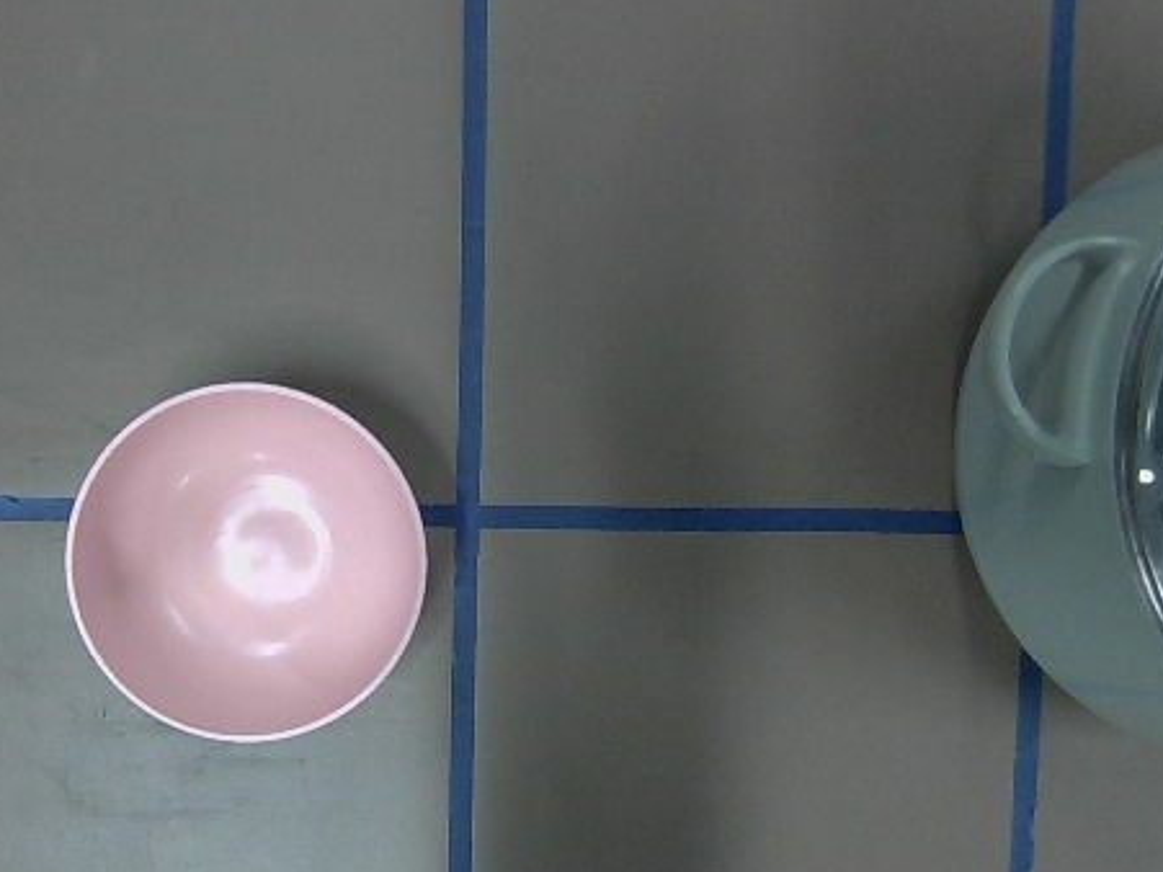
[request] Can I get the width of the bowl seen at (x=243, y=558)? Tell me briefly.
[reply] Something like 5.3 inches.
